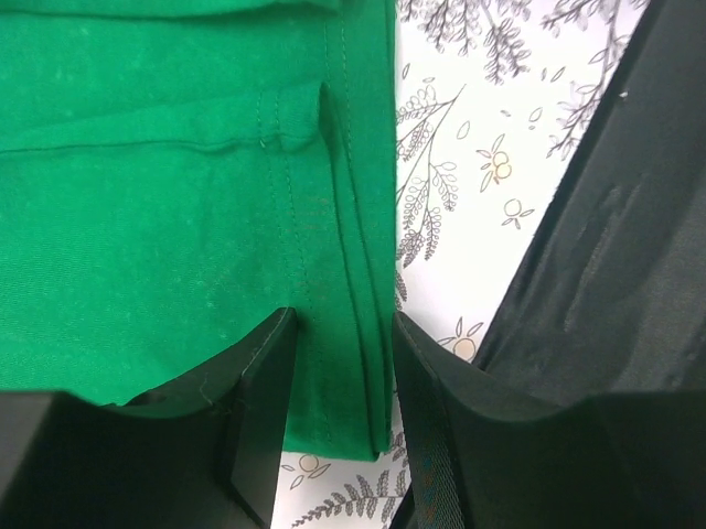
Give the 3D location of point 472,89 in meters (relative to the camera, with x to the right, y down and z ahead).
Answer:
(0.042, -0.059, 0.141)

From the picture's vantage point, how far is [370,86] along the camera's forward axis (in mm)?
140

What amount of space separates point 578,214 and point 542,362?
0.053 m

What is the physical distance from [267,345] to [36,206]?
10.9 cm

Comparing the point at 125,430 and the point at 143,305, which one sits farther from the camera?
the point at 143,305

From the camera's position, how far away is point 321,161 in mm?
142

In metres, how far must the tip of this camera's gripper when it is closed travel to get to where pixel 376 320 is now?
0.013

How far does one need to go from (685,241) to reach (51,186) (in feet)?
0.719

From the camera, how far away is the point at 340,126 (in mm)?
143

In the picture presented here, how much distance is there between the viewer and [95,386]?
0.163 m

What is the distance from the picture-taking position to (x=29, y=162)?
0.151 meters

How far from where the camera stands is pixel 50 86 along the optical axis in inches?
5.87

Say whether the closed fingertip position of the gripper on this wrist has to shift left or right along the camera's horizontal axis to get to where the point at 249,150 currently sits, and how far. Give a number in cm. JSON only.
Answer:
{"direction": "left", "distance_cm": 3.0}

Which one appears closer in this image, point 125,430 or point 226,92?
point 125,430

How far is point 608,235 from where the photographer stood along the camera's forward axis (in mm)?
145

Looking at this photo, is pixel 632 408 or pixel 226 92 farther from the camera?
pixel 226 92

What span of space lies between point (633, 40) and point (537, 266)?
3.06 inches

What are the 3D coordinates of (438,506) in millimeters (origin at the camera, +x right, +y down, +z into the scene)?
(15, 39, 70)

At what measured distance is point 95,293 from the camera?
0.515 feet

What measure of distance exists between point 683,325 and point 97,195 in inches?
8.20

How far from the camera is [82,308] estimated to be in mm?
158

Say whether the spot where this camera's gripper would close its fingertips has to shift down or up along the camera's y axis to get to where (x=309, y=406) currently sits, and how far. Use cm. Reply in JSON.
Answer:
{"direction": "down", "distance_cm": 3.2}

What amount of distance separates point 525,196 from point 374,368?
0.079 metres

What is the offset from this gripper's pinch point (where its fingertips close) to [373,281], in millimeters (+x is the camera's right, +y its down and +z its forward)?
(11, -13, 1)

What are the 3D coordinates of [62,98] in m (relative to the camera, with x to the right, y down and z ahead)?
(-0.099, -0.059, 0.149)
